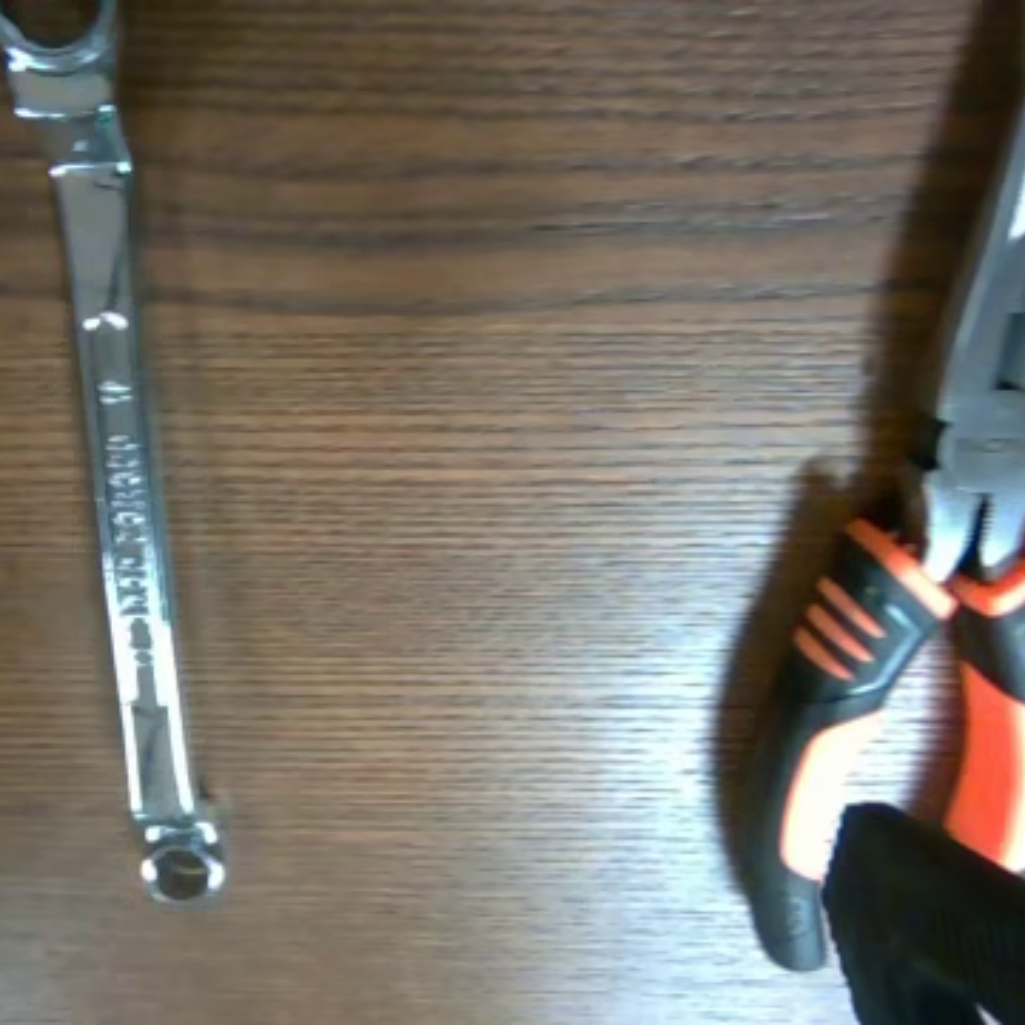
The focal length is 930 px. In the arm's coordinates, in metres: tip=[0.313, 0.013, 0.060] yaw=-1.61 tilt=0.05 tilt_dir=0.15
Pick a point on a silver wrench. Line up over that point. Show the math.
Silver wrench: pixel (64, 75)
Going straight down, the gripper lands at: (387, 559)
Offset right in the image ≈ -0.043 m
Offset up in the image ≈ 0.076 m
Image right, in the arm's axes = (cos(yaw), sin(yaw)) = (cos(-1.61), sin(-1.61)) = (-0.039, -0.999)
Image up, in the arm's axes = (-sin(yaw), cos(yaw)) = (0.999, -0.039)
Move = offset right × image right + offset up × image up = -0.043 × (-0.039, -0.999) + 0.076 × (0.999, -0.039) = (0.078, 0.040) m
New position = tip + move = (0.313, 0.013) + (0.078, 0.040) = (0.391, 0.053) m
Length of the move = √(0.078² + 0.040²) = 0.088 m
Lined up already (within 0.02 m)? 0.088 ≥ 0.02, so no
